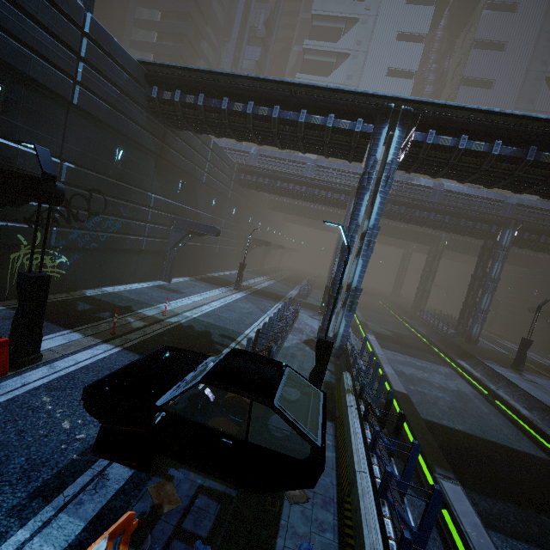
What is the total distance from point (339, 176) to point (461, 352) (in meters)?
19.1

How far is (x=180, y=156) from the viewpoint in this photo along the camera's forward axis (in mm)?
19094

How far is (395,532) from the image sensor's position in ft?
13.5

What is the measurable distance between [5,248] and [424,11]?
67.8 meters

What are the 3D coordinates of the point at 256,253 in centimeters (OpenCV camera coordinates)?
(-307, -350, 4575)

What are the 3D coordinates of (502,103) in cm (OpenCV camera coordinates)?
(3779, -2850, 4572)

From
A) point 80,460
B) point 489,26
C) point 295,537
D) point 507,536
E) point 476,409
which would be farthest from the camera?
point 489,26

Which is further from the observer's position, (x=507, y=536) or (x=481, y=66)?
(x=481, y=66)

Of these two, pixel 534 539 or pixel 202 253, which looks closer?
pixel 534 539

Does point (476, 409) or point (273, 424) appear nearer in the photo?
point (273, 424)

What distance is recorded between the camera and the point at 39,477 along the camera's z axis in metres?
4.59

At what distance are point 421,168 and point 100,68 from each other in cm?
1550

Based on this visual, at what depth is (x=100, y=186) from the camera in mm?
13617

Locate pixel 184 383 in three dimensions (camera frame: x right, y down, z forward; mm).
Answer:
(-1612, 1933, 4891)

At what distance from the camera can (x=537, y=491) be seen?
9133mm

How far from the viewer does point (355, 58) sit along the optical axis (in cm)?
4972

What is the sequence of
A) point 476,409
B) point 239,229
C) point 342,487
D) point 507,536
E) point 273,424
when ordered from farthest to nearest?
point 239,229
point 476,409
point 507,536
point 342,487
point 273,424

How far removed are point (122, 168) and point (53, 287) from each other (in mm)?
6957

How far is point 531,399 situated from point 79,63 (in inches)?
1090

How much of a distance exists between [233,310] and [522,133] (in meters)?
16.4

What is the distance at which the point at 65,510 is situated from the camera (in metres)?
4.22

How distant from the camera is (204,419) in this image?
5.10 metres

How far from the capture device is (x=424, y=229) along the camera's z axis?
131ft
